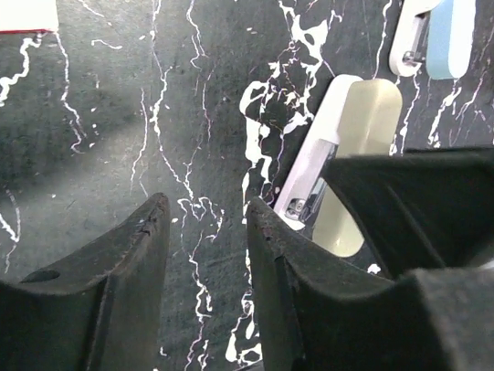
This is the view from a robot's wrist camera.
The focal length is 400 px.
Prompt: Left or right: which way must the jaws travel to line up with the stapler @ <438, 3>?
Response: right

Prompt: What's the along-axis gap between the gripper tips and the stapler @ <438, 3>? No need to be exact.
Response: 14 cm

